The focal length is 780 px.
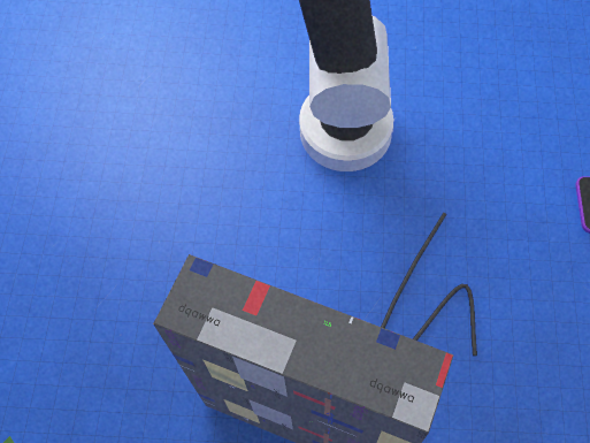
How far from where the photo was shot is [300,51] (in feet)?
3.237

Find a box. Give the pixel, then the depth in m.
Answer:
[303, 367], 0.534 m

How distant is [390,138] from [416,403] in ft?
1.458

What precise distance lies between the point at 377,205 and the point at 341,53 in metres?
0.217

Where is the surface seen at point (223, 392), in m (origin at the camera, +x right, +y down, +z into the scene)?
(-0.061, 0.148, 0.692)

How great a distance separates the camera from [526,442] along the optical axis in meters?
0.782

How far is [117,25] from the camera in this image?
1.010 m

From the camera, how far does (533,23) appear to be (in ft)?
3.268

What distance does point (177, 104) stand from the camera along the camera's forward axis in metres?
0.958

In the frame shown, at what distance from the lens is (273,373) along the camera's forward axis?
0.539 meters

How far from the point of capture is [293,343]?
0.541 m

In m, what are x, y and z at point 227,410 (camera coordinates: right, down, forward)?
(-0.065, 0.183, 0.776)

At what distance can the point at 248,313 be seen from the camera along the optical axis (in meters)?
0.551
